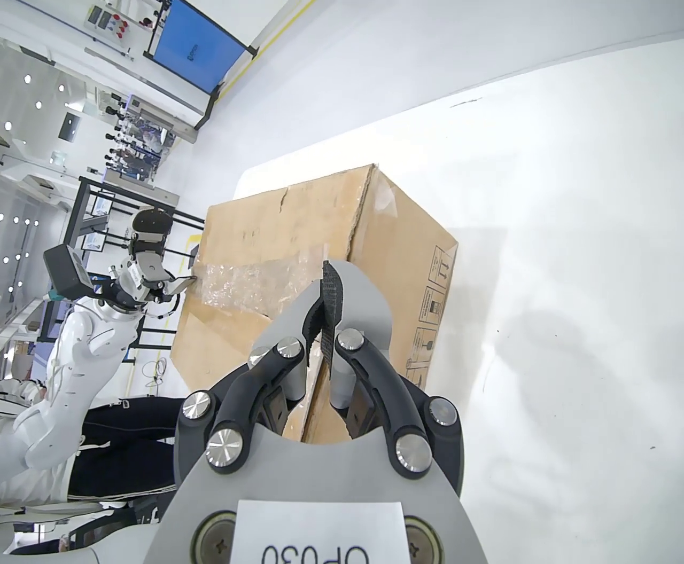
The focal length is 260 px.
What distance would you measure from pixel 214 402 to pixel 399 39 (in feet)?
6.17

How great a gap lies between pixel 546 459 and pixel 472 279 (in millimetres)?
161

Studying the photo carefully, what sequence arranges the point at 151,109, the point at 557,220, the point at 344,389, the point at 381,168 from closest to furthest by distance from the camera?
1. the point at 344,389
2. the point at 557,220
3. the point at 381,168
4. the point at 151,109

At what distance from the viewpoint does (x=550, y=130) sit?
22.3 centimetres

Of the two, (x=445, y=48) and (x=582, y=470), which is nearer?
(x=582, y=470)

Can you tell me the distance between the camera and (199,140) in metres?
3.98

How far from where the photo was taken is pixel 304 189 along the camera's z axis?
0.22m

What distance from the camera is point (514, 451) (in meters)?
0.20

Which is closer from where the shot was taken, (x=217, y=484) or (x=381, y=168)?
(x=217, y=484)

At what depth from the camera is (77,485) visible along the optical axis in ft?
2.28

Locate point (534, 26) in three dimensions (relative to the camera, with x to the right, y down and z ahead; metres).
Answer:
(0.782, -0.922, 0.819)

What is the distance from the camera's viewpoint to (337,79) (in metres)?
1.69

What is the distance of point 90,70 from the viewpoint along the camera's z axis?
282.8 centimetres

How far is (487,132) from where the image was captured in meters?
0.27

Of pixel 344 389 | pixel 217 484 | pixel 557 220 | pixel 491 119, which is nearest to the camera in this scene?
pixel 217 484

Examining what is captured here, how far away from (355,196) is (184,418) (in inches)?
6.01

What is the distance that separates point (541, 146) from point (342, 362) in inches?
11.50

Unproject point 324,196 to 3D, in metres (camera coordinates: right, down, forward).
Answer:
(-0.004, -0.059, 0.198)

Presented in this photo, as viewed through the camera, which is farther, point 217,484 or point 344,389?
point 344,389

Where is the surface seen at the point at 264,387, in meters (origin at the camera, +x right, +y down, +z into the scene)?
(-0.018, 0.033, 0.072)

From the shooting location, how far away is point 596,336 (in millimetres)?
175

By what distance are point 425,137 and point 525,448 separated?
0.35 m

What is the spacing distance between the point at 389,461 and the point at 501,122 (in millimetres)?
336
